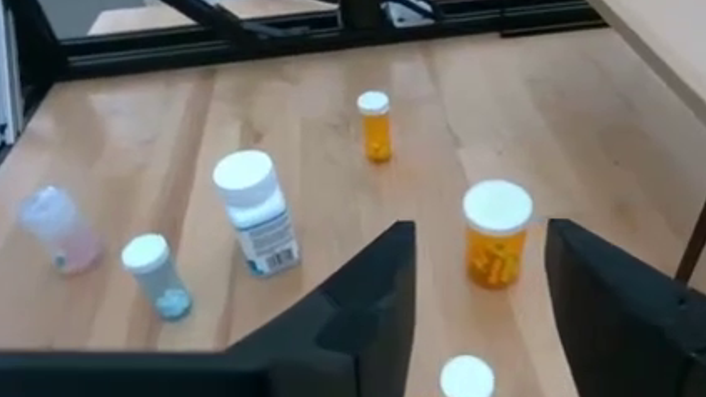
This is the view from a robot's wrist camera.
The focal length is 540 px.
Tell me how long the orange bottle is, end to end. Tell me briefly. 75mm end to end.
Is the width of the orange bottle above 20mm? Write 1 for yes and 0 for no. 1
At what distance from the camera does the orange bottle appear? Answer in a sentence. I'd estimate 335mm.
